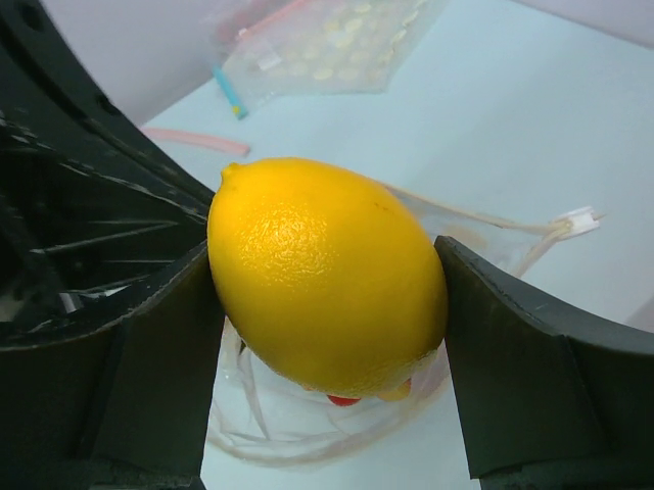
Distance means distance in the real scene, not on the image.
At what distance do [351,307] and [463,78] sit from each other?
64.2cm

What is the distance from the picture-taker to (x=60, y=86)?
5.71 inches

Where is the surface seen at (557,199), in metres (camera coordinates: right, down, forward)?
(0.273, -0.046, 0.472)

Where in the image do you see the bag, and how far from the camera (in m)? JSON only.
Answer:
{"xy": [297, 434], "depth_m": 0.362}

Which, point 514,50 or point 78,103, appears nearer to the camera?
point 78,103

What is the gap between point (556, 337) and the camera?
2.80 inches

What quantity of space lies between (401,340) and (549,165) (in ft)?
1.582

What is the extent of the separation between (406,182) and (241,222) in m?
0.443

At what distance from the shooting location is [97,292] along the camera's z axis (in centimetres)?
16.4

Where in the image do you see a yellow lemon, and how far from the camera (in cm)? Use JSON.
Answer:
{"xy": [327, 277], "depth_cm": 11.3}

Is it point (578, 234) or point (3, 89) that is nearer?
point (3, 89)

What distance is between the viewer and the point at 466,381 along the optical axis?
0.115m

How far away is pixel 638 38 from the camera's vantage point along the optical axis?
18.69 inches

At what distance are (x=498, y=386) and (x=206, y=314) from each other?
0.084m

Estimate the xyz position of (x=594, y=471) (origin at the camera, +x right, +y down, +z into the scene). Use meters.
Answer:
(0.044, 0.039, 0.065)

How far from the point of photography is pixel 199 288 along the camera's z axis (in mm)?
115

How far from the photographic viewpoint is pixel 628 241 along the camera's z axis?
422mm

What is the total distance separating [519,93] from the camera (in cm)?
59.4
